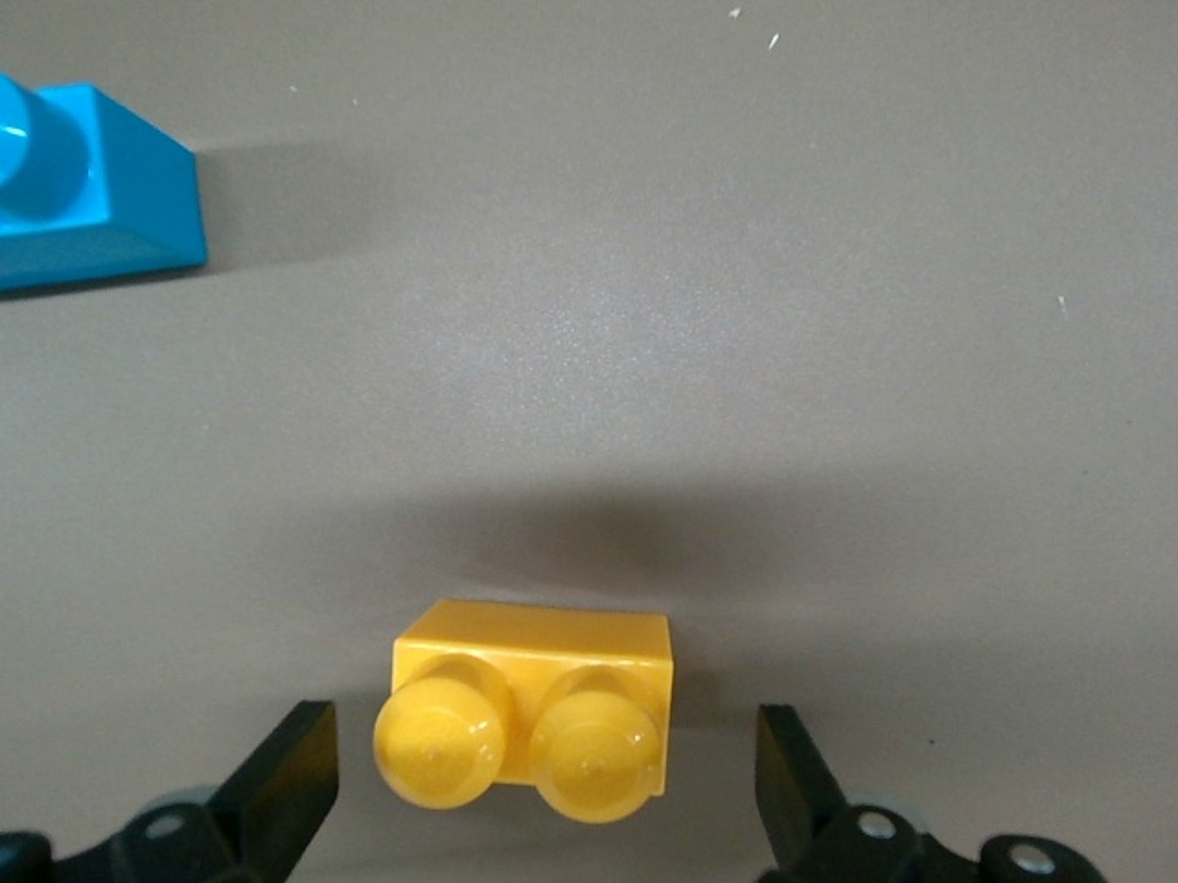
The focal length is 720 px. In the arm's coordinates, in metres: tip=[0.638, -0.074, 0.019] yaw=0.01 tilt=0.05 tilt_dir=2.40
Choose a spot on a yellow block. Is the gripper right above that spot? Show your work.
Yellow block: at (531, 707)
Going straight down, the gripper lands at: (549, 719)
Offset right in the image ≈ -0.005 m
Offset up in the image ≈ 0.001 m
Image right, in the arm's axes = (cos(yaw), sin(yaw)) = (cos(0.01), sin(0.01)) = (1.000, 0.010)
Image up, in the arm's axes = (-sin(yaw), cos(yaw)) = (-0.010, 1.000)
Move = offset right × image right + offset up × image up = -0.005 × (1.000, 0.010) + 0.001 × (-0.010, 1.000) = (-0.005, 0.001) m
Target = tip + move = (0.638, -0.074) + (-0.005, 0.001) = (0.633, -0.073) m
Length of the move = √((-0.005)² + 0.001²) = 0.005 m
Lined up (within 0.02 m)? 0.005 < 0.02, so yes
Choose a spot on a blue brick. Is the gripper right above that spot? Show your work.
Blue brick: at (92, 183)
Going straight down, the gripper lands at: (549, 719)
Offset right in the image ≈ -0.098 m
Offset up in the image ≈ 0.122 m
Image right, in the arm's axes = (cos(yaw), sin(yaw)) = (cos(0.01), sin(0.01)) = (1.000, 0.010)
Image up, in the arm's axes = (-sin(yaw), cos(yaw)) = (-0.010, 1.000)
Move = offset right × image right + offset up × image up = -0.098 × (1.000, 0.010) + 0.122 × (-0.010, 1.000) = (-0.099, 0.121) m
Target = tip + move = (0.638, -0.074) + (-0.099, 0.121) = (0.539, 0.047) m
Length of the move = √((-0.099)² + 0.121²) = 0.156 m
Lined up (within 0.02 m)? 0.156 ≥ 0.02, so no
